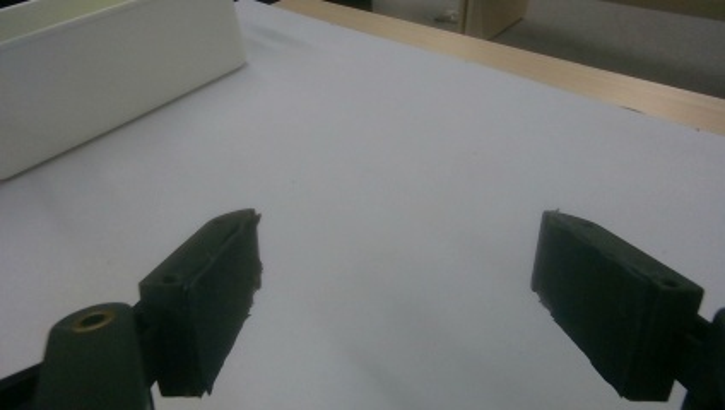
Depth of the spot at column 399, row 65 minus depth of the spot at column 563, row 183? Roughly is fine. Tell me briefly.
Answer:
130 millimeters more distance.
When you look at this photo, can you tell me which of the two, the spot at column 81, row 228 or the bin at pixel column 110, row 58, is positioned farther away from the camera that took it? Answer in a sentence.
Answer:
The farther one is the bin at pixel column 110, row 58.
Measure how far the bin at pixel column 110, row 58 and the spot at column 52, row 140 are from each other. Roughly is fine. Tell me briefly.
Answer:
Around 87 millimeters, point to point.
What's the range from the camera to the spot at column 500, row 77? Roughly is fine. Answer in a sentence.
Answer:
It's about 358 millimeters away.
From where this photo was taken, how far away is the spot at column 443, row 180? Roughly is fine. Answer in a sentence.
Answer:
It's about 271 millimeters away.
please estimate depth for the spot at column 52, row 140
Roughly is fine. Tell me briefly.
Answer:
318 millimeters.
Say the depth of the spot at column 609, row 347. Roughly is fine. Tell me briefly.
Answer:
Maybe 74 millimeters.
